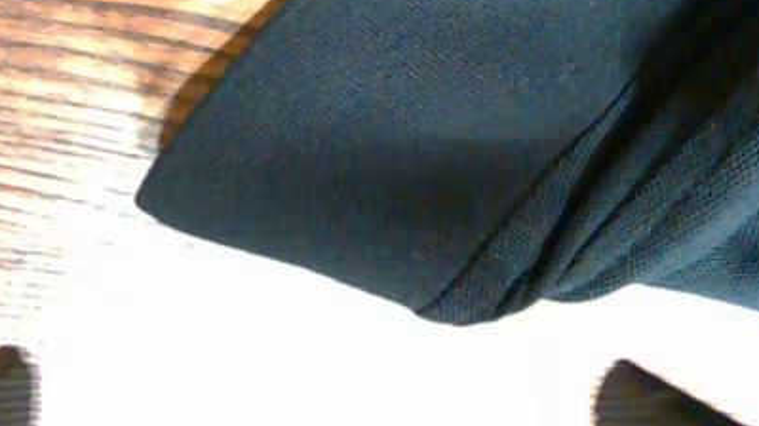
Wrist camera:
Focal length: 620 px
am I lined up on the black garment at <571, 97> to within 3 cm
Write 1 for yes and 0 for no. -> 0
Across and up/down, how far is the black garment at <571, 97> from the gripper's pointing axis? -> right 5.7 cm, up 2.5 cm
